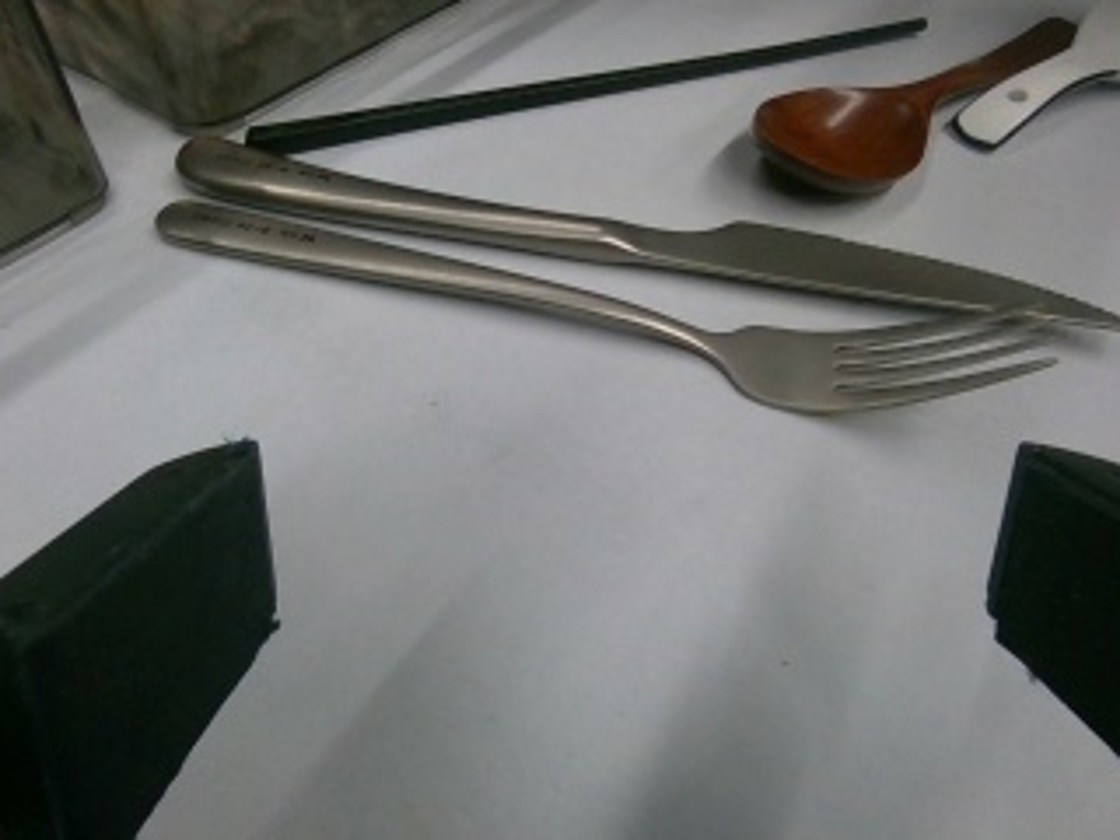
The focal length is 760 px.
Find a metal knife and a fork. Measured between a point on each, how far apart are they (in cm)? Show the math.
Metal knife: pixel (750, 253), depth: about 18.4 cm
Fork: pixel (859, 369), depth: about 16.7 cm
Offset across the image: about 3.5 cm
Depth offset = 18.4 - 16.7 = 1.7 cm
Total distance = sqrt(offset across the image^2 + depth offset^2) = sqrt(3.5^2 + 1.7^2) = 3.9 cm
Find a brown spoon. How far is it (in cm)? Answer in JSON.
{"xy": [845, 134], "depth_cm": 21.0}
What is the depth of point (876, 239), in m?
0.201
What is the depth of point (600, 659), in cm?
12.6
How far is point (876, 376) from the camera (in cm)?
16.6
